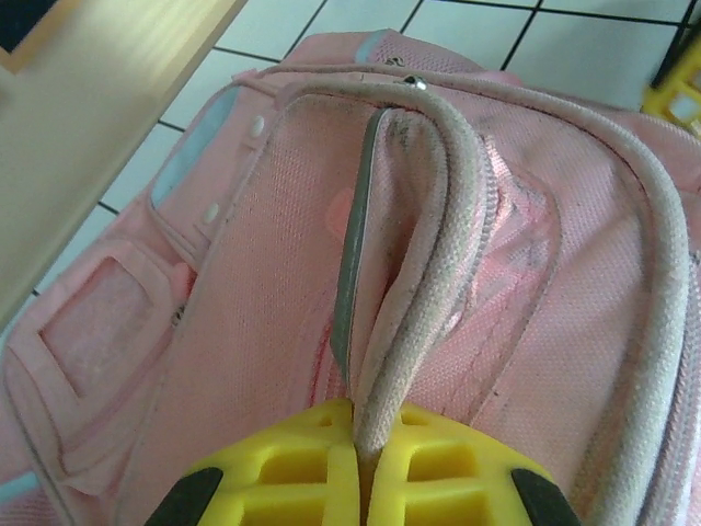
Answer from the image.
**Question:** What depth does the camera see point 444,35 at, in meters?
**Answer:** 0.361 m from the camera.

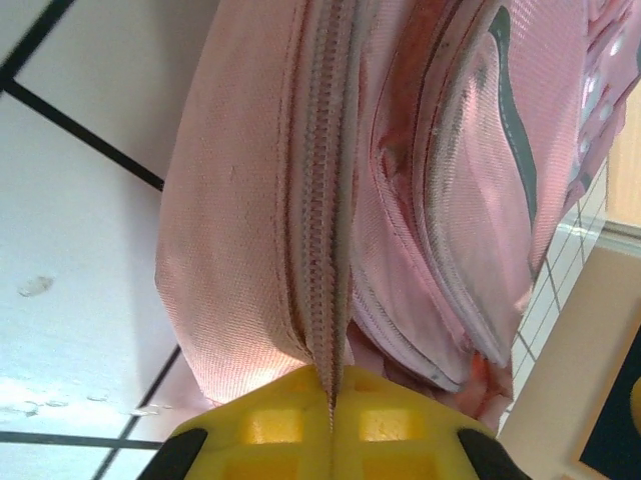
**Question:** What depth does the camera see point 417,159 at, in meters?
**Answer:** 0.117 m from the camera.

